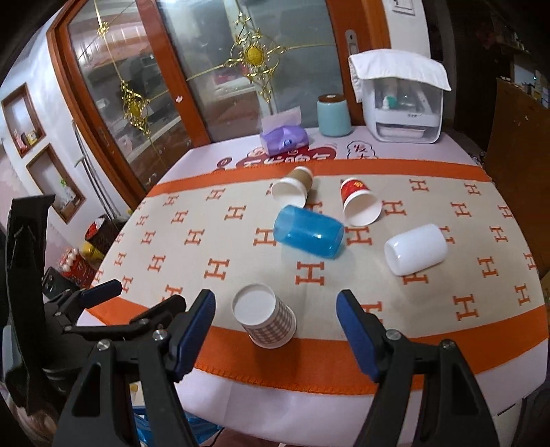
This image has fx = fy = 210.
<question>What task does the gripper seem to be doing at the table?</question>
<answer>Picking up or arranging cups</answer>
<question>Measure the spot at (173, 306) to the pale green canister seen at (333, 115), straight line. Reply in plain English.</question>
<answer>The spot at (173, 306) and the pale green canister seen at (333, 115) are 0.663 metres apart.</answer>
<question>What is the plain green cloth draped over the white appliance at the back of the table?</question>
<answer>The cloth draped over the white appliance is white, not green.</answer>
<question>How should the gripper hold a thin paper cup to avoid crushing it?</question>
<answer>Grip its sides gently</answer>
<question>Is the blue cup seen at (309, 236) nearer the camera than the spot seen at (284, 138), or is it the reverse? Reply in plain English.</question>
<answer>Depth-wise, of the blue cup seen at (309, 236) and the spot seen at (284, 138), the nearer is the blue cup.</answer>
